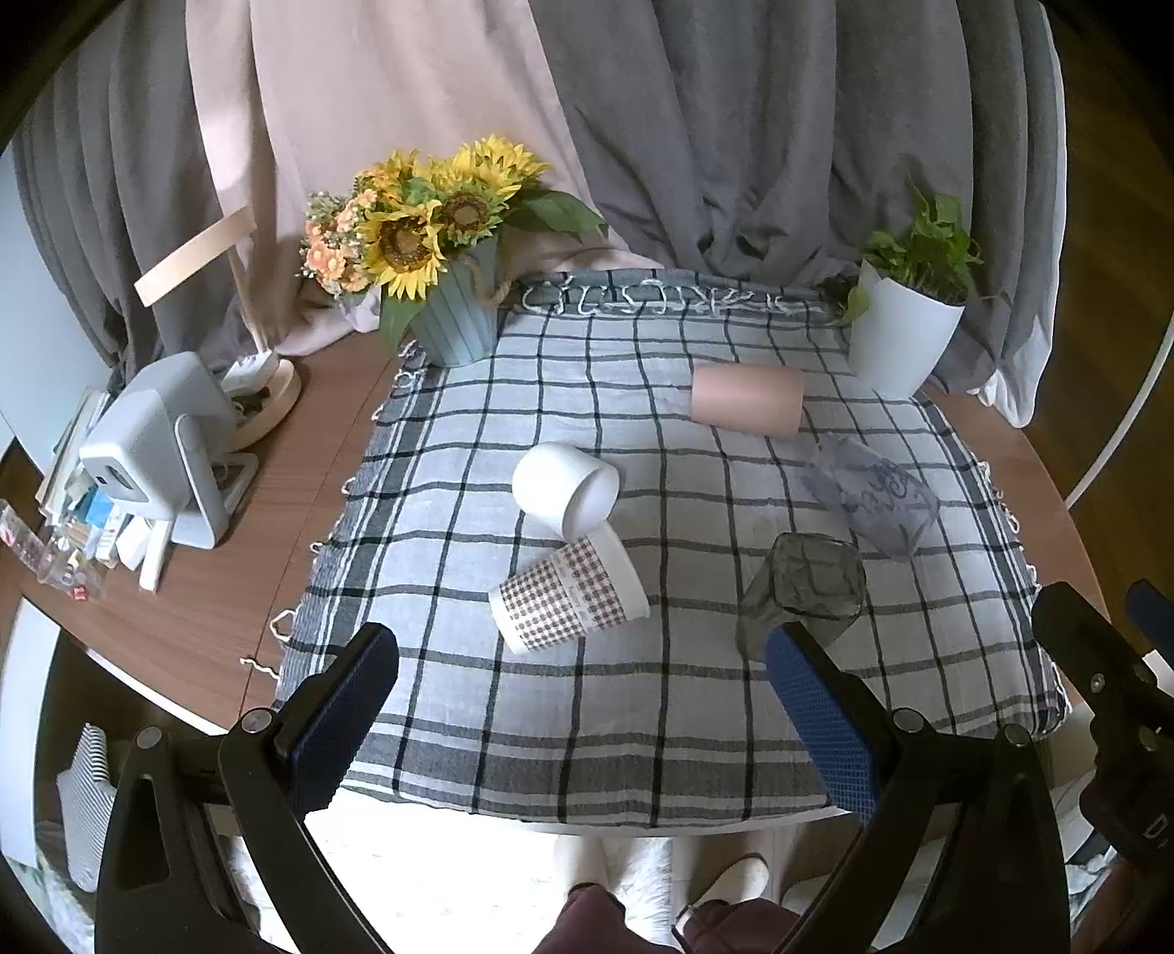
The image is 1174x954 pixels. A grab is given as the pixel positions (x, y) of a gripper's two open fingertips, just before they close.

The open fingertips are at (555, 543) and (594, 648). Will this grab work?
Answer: Yes

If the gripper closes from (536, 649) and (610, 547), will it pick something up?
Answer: No

